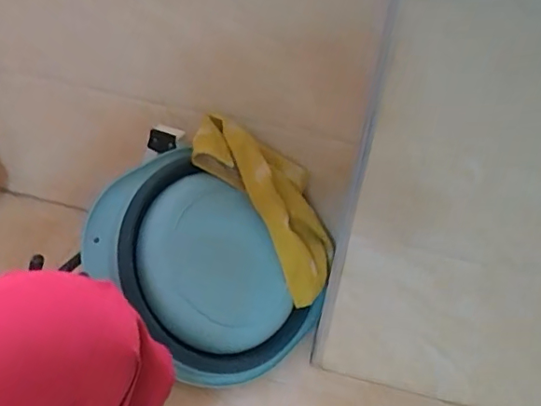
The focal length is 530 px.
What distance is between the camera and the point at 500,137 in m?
0.55

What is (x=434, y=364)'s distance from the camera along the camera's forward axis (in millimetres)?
795

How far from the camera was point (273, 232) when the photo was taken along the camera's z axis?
828mm

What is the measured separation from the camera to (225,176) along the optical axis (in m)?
0.81

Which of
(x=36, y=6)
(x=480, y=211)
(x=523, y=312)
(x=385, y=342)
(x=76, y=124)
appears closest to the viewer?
(x=480, y=211)

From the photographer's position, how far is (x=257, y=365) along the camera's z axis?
0.81 metres

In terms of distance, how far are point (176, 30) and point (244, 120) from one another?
0.20 meters

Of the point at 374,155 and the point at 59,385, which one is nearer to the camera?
the point at 59,385

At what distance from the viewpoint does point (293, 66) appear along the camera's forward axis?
2.895 feet

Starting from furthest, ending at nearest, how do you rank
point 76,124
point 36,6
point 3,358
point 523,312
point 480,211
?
1. point 76,124
2. point 36,6
3. point 523,312
4. point 480,211
5. point 3,358

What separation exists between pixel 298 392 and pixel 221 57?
1.894 ft

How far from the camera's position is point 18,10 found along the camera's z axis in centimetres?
92.7

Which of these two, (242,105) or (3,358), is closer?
(3,358)

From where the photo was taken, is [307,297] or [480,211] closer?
[480,211]

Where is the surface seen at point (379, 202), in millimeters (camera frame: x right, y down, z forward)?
(135, -1, 656)

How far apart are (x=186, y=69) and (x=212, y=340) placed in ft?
1.66

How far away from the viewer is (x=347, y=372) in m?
0.84

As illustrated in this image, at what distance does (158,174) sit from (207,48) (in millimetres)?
271

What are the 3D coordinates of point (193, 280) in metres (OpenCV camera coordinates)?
(-0.109, 0.110, 0.748)

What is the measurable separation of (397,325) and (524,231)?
229mm

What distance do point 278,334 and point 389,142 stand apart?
0.38 m

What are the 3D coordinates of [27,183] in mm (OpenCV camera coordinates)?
(-517, -41, 1127)

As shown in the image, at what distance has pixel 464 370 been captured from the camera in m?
0.79
